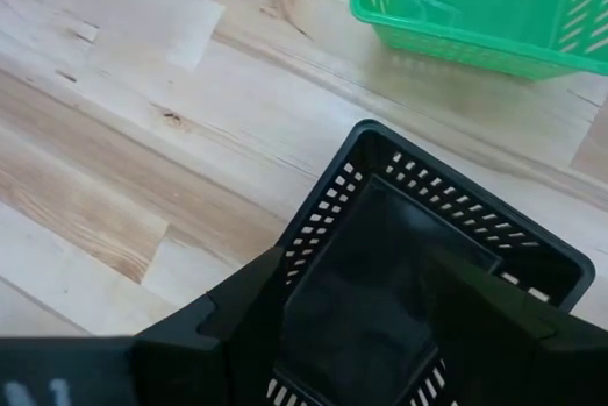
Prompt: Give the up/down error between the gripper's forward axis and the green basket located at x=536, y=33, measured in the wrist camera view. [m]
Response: up 0.069 meters

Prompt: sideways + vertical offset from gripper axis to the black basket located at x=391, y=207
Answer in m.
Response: right 0.029 meters; down 0.022 meters

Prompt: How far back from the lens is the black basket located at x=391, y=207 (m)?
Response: 0.210 meters

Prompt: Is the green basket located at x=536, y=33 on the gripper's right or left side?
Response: right

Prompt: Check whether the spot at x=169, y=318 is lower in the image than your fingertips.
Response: yes

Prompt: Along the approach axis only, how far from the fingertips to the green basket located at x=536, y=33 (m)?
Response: 0.124 meters

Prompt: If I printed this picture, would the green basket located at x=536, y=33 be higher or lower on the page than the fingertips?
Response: higher

